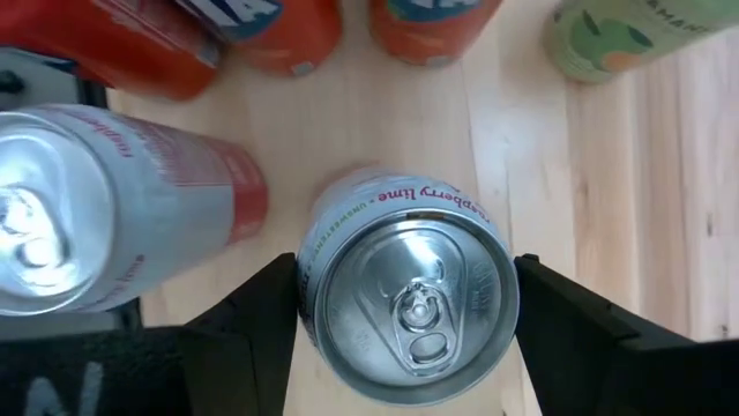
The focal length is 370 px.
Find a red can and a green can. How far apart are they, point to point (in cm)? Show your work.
Red can: pixel (134, 45), depth ≈ 15.1 cm
Green can: pixel (606, 35), depth ≈ 19.7 cm
Gap in the image plane ≈ 22.5 cm
Depth gap = 19.7 - 15.1 = 4.6 cm
Total distance = √(gap in the image plane² + depth gap²) = √(22.5² + 4.6²) = 23.0 cm
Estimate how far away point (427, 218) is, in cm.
9.0
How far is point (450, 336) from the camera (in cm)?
9.5
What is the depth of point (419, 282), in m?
0.092
